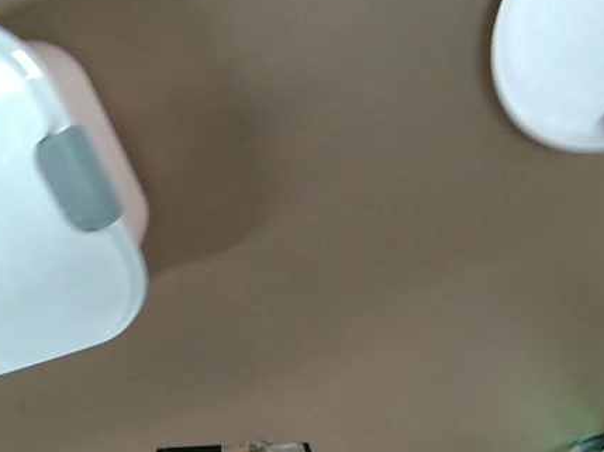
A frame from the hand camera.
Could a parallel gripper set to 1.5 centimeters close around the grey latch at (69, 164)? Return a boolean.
False
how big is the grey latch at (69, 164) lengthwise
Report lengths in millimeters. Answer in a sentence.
In the real world, the longest dimension of the grey latch at (69, 164) is about 66 millimeters.
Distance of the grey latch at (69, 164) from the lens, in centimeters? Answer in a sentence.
From where the picture was taken, the grey latch at (69, 164) is about 34.4 centimeters away.
